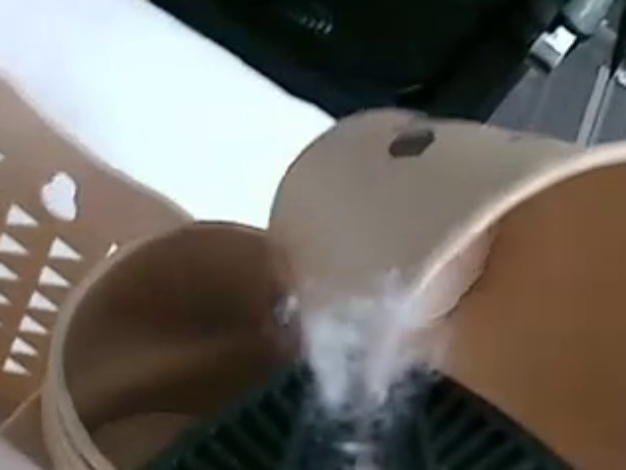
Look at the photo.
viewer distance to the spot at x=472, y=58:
80.3 cm.
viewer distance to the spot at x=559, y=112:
164.3 cm.
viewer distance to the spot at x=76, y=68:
43.7 cm.
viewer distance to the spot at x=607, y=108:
170.1 cm.
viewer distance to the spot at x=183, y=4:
87.8 cm.
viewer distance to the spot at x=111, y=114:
43.2 cm.
